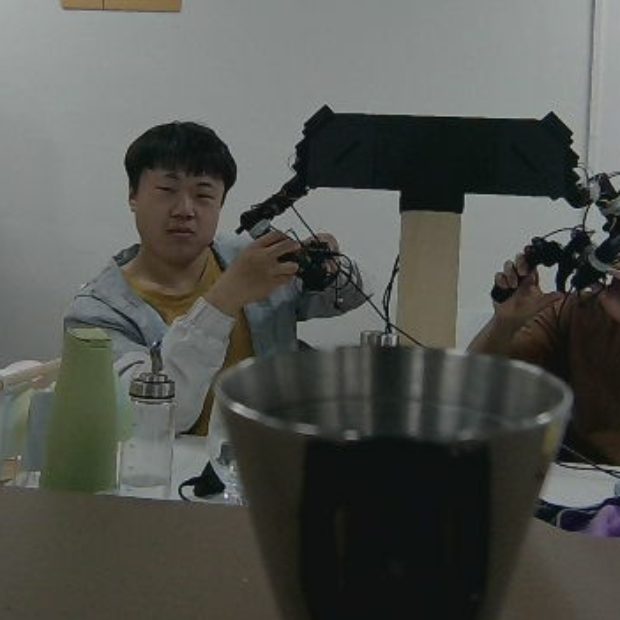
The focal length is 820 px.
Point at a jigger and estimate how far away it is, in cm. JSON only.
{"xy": [364, 507], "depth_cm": 24.0}
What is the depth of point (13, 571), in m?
0.540
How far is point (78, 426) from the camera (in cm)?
76.7
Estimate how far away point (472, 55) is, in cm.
263.1
